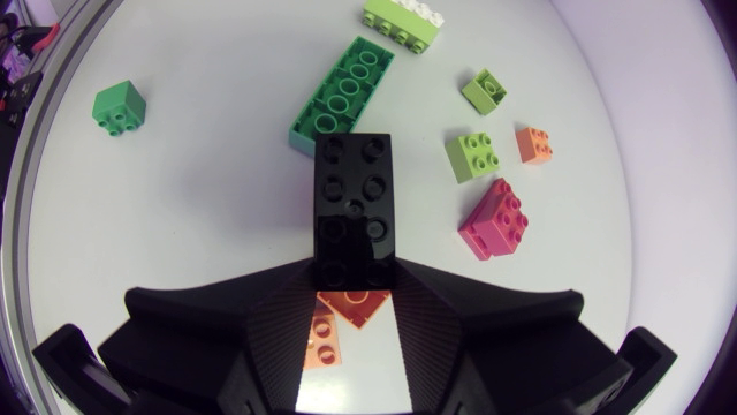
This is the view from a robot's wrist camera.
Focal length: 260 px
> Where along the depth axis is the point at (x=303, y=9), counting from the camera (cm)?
About 18.8 centimetres
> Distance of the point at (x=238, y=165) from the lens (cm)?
About 14.8 centimetres
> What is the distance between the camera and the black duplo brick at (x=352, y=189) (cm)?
About 10.6 centimetres
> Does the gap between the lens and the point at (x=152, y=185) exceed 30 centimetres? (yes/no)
No
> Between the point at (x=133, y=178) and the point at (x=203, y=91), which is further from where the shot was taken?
The point at (x=203, y=91)
